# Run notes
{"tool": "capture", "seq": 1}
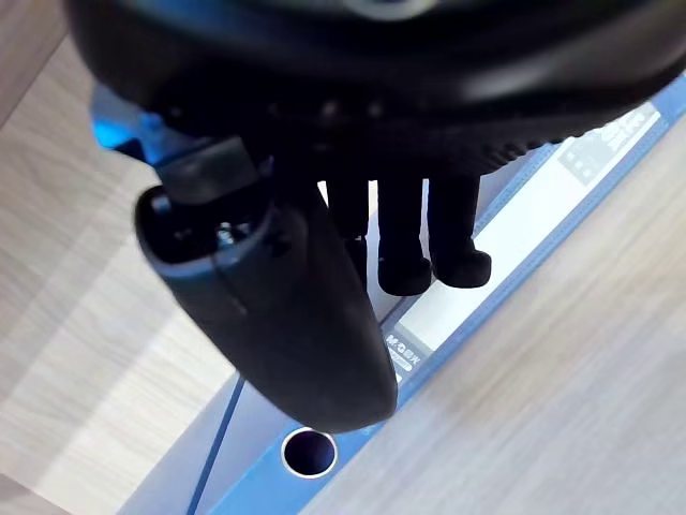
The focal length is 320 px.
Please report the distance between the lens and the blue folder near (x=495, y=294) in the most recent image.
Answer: 0.181 m
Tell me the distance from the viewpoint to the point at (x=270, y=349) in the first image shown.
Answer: 0.063 m
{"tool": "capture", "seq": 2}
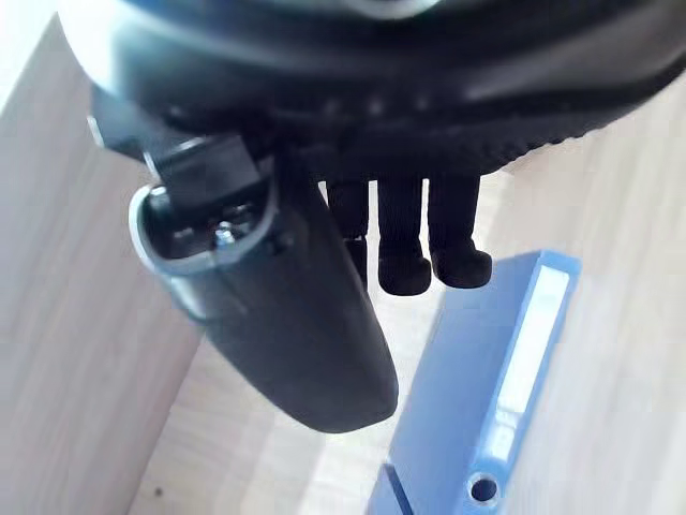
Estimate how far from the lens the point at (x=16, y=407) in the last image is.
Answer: 0.227 m
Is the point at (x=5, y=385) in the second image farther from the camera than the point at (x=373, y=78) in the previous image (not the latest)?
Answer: Yes
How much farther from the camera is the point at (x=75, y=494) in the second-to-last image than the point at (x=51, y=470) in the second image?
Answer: 0.090 m
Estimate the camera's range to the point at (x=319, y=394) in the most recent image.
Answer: 0.081 m
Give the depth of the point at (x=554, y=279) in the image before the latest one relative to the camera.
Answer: 0.166 m
